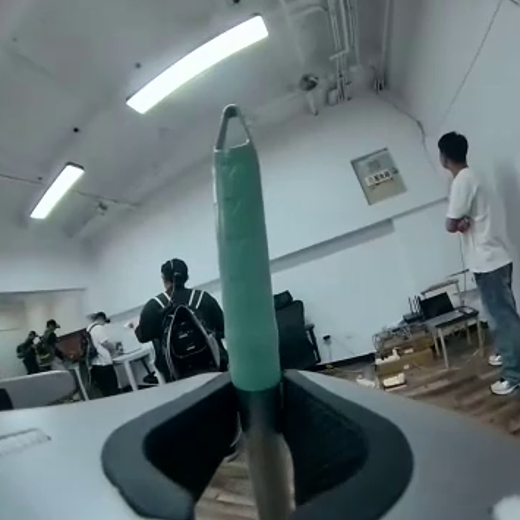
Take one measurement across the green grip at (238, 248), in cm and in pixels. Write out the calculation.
Real span ~ 2.1 cm
Opposite edges: (218, 251), (266, 246)
Apparent span = sqrt((266 - 218)**2 + (251 - 246)**2) = 48 px
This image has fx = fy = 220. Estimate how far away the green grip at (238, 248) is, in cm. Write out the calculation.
Depth = focal length * real span / apparent span = 220 * 2.1 / 48 = 9.6 cm
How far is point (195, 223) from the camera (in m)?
3.01
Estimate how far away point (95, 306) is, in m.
3.85
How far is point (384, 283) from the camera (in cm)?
228.0
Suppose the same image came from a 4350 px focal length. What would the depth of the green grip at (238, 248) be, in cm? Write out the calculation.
Depth = focal length * real span / apparent span = 4350 * 2.1 / 48 = 190.3 cm
